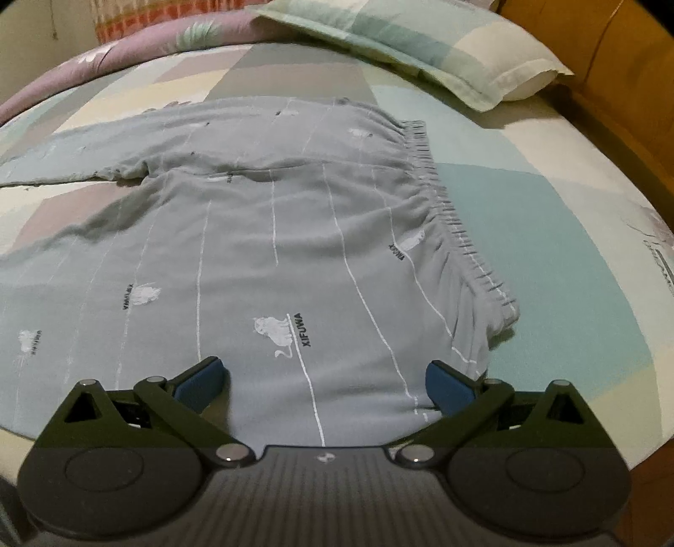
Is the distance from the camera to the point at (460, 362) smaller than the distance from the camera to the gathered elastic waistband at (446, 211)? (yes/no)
yes
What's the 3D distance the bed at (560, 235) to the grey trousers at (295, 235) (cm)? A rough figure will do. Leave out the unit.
24
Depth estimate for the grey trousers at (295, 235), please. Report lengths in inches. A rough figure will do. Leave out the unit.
8
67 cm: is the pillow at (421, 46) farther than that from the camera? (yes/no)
no
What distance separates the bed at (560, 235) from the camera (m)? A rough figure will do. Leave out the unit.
0.23
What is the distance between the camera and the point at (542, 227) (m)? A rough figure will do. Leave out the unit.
0.23
